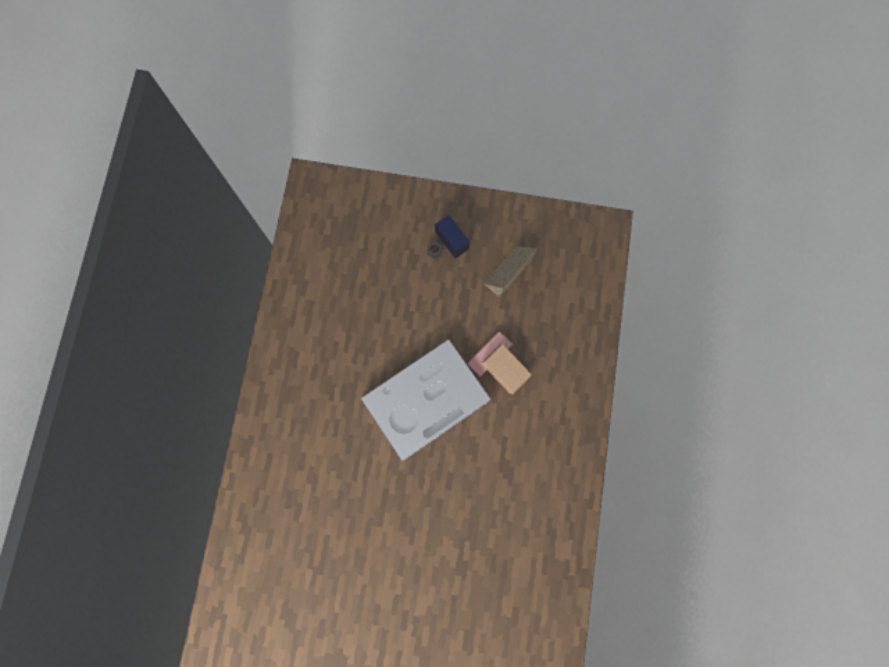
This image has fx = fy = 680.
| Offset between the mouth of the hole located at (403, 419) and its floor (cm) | 0.7 |
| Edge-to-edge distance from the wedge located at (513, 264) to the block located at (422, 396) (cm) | 12.4 |
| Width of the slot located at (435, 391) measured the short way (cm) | 2.2 |
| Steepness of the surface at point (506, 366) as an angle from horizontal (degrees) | 12 |
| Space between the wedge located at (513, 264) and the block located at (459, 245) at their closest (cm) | 6.1 |
